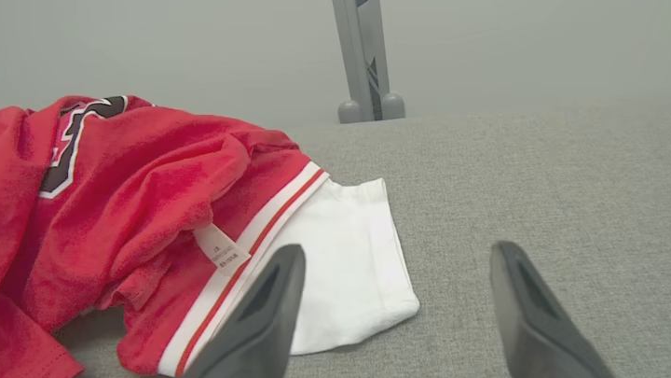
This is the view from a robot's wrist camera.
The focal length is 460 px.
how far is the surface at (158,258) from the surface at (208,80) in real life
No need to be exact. Around 583mm.
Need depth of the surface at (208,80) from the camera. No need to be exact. Around 779mm.
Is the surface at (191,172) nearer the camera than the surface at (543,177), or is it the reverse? The surface at (191,172).
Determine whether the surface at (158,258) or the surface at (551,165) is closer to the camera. The surface at (158,258).
